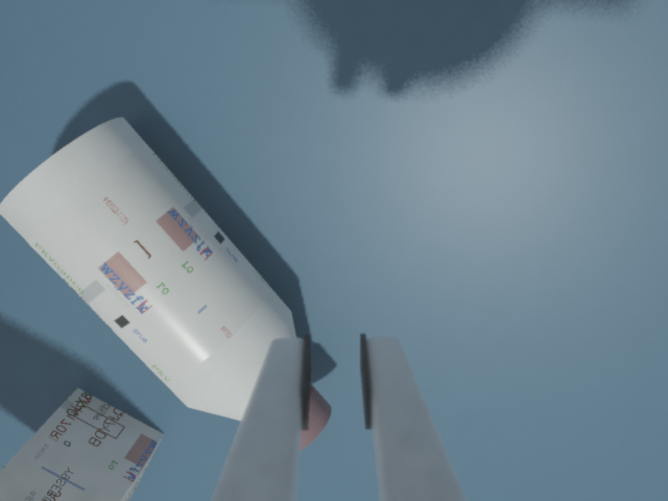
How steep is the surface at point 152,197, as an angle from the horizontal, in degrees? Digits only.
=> 71
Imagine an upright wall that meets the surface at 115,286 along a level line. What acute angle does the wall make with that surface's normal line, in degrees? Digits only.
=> 6
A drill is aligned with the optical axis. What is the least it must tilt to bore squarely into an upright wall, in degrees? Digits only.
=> 63
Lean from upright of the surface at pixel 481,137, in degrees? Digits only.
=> 90
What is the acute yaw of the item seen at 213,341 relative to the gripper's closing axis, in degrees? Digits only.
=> 52
